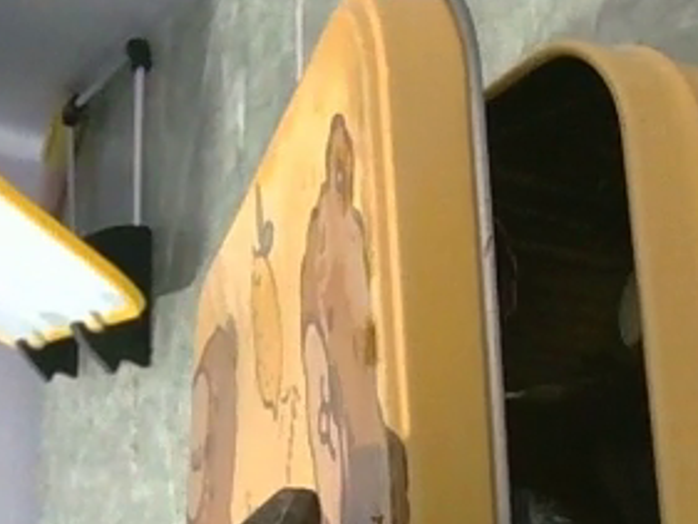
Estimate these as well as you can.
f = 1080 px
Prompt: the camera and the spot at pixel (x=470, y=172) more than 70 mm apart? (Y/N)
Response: Y

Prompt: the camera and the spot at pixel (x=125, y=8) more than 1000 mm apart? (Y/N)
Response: N

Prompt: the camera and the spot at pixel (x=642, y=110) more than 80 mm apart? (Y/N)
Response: Y

